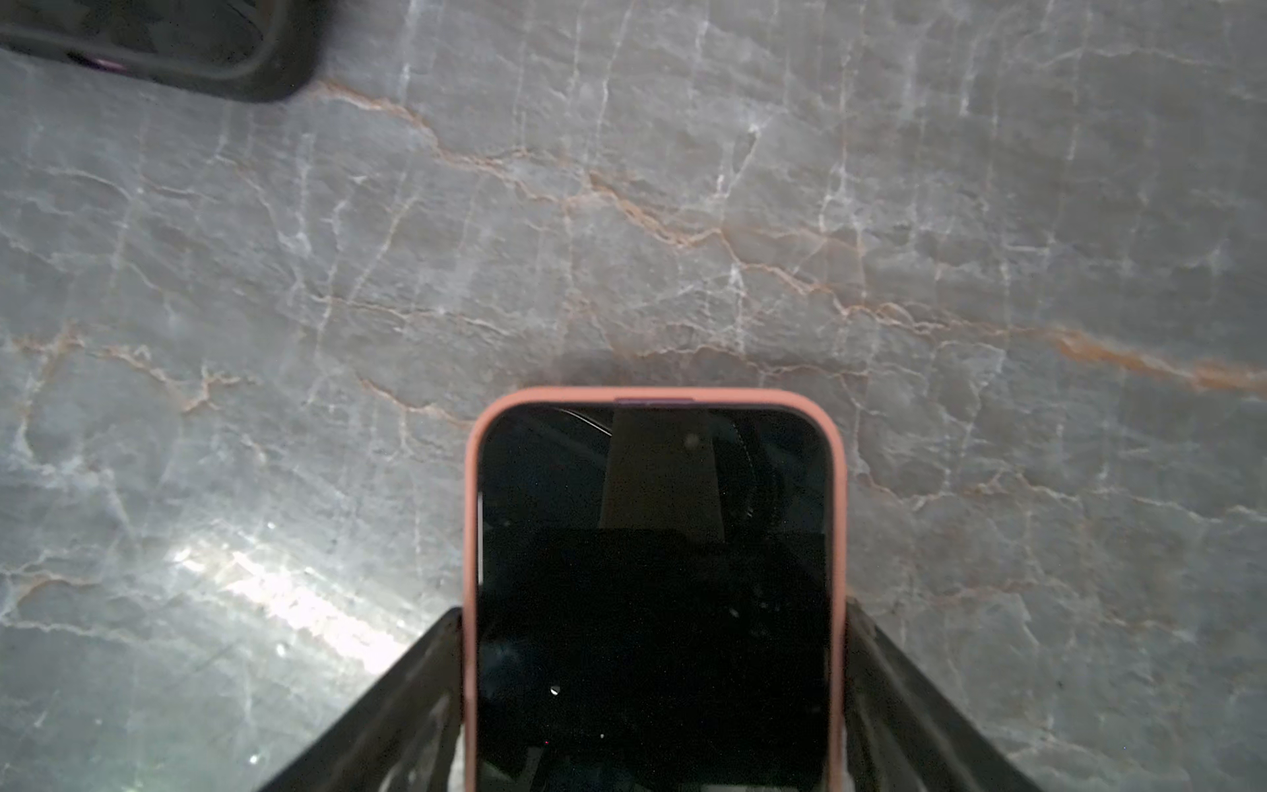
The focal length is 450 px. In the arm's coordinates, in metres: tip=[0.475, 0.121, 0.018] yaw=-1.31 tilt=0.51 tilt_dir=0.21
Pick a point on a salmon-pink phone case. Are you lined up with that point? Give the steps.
Salmon-pink phone case: pixel (617, 397)
Where the gripper would land: (644, 635)
Offset right in the image ≈ -0.005 m
Offset up in the image ≈ 0.047 m
Image right, in the arm's axes = (cos(yaw), sin(yaw)) = (cos(-1.31), sin(-1.31)) = (0.258, -0.966)
Image up, in the arm's axes = (-sin(yaw), cos(yaw)) = (0.966, 0.258)
Move = offset right · image right + offset up · image up = -0.005 · (0.258, -0.966) + 0.047 · (0.966, 0.258) = (0.044, 0.017) m
Goal = tip + move = (0.475, 0.121) + (0.044, 0.017) = (0.519, 0.138) m
Distance to move = √(0.044² + 0.017²) = 0.047 m
Lined up (within 0.02 m)? 0.047 ≥ 0.02, so no
